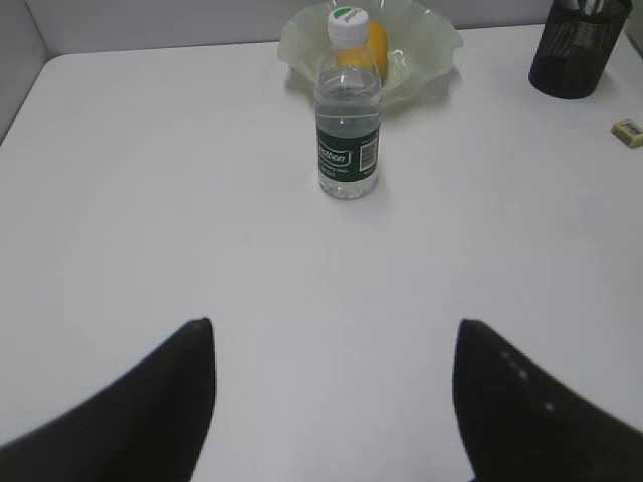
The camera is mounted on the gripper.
Prompt: How far must the end effector move forward until its tips are level with the bottle?
Response: ~12.5 inches

Prompt: how much do we shift the wrist sideways to center the fingers on the bottle
Response: 0.7 inches right

Prompt: Looking at this wrist-camera photo, should the end effector go up or down to be pointed right at the bottle?
Response: up

